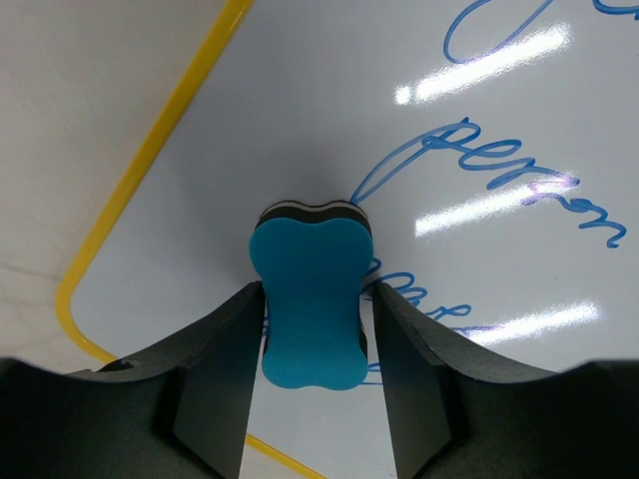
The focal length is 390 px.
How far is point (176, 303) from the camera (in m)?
0.167
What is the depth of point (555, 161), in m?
0.131
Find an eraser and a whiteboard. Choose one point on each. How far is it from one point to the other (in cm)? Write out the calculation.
Eraser: at (309, 329), depth: about 14.3 cm
Whiteboard: at (300, 131), depth: about 13.2 cm
Difference in the image plane: about 6.9 cm
Depth difference = 14.3 - 13.2 = 1.1 cm
Total distance = sqrt(difference in the image plane^2 + depth difference^2) = sqrt(6.9^2 + 1.1^2) = 7.0 cm
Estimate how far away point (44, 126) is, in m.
0.137
